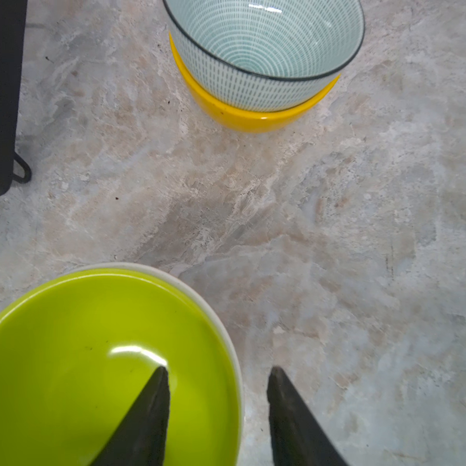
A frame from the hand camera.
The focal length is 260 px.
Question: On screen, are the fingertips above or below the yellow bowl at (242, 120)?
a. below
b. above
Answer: a

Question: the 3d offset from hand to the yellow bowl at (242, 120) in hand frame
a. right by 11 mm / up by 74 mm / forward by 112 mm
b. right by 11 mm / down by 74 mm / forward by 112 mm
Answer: a

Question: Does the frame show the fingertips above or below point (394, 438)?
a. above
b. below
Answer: a

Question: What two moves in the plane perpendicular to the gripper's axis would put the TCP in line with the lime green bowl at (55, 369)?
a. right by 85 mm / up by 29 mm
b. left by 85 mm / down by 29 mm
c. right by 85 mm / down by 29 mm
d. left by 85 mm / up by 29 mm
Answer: b

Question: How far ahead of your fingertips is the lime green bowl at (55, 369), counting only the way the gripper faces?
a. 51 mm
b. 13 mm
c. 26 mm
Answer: c

